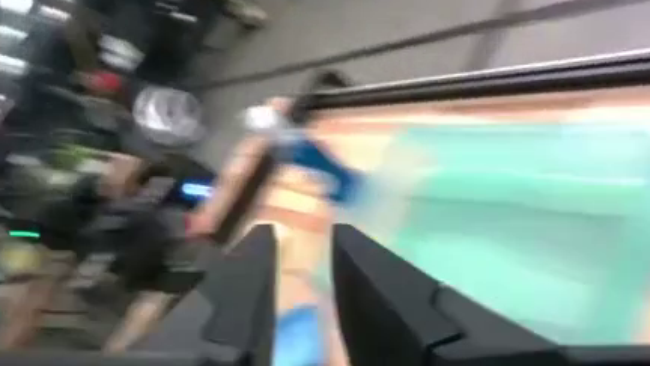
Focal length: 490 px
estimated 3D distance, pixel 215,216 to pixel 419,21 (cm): 212.6
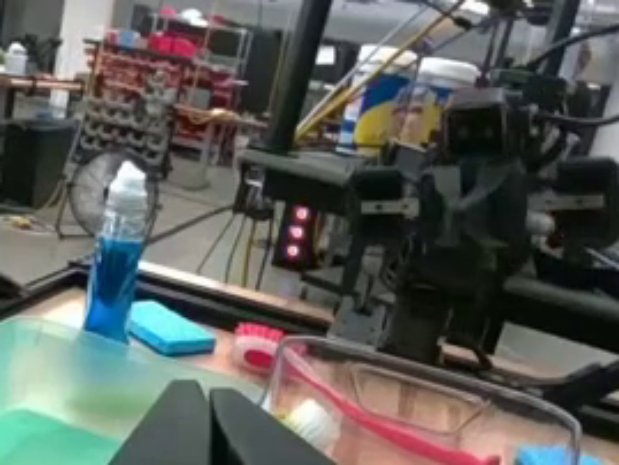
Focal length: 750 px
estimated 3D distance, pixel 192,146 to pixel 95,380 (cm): 385.1
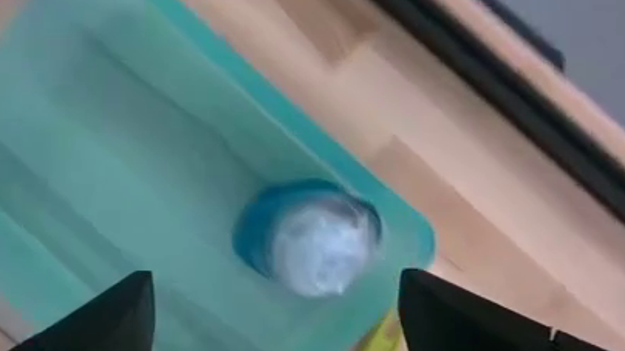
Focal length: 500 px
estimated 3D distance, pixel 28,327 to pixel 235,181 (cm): 17.6
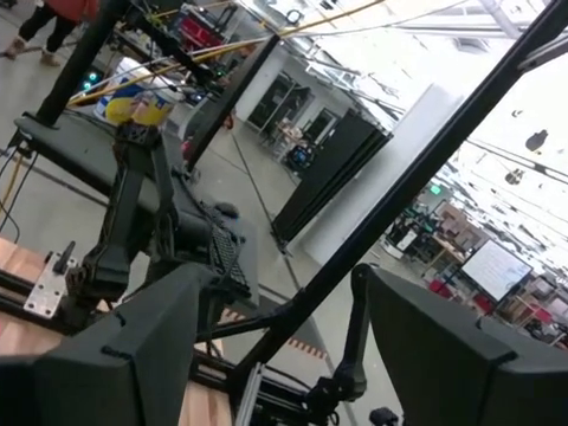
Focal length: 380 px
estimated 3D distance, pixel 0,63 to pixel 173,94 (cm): 346.5
